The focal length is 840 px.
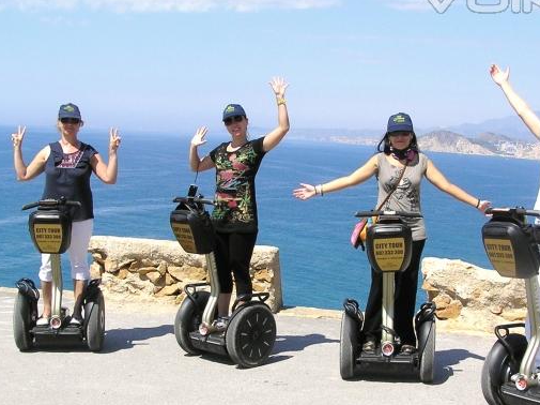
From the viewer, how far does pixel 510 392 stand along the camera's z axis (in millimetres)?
5168

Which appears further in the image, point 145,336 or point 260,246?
point 260,246

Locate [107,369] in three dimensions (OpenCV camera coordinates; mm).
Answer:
(-1248, 1277, 6412)

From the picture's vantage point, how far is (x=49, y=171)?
709cm

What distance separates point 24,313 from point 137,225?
50.7 metres

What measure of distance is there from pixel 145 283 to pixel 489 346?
3.85 metres

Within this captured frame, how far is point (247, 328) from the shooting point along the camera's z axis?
657 centimetres

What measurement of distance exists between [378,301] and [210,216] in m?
1.58

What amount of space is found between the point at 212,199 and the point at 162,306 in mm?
2543

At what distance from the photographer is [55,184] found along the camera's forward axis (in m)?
7.03

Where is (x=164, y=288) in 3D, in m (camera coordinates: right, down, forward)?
(-1.17, 0.95, 9.25)

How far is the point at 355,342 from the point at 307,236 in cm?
5503

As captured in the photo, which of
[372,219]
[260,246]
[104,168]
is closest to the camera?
[372,219]

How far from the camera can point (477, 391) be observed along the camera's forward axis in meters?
5.86

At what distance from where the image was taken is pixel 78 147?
7263mm

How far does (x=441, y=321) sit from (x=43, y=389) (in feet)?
13.4

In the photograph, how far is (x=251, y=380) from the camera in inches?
242

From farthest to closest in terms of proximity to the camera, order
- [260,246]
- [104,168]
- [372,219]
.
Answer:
1. [260,246]
2. [104,168]
3. [372,219]

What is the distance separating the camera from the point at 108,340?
750 centimetres

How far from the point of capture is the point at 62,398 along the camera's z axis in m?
5.62

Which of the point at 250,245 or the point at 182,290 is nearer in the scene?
the point at 250,245

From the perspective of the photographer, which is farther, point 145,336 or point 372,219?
point 145,336

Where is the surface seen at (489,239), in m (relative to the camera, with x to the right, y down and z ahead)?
(1.33, 0.22, 5.05)
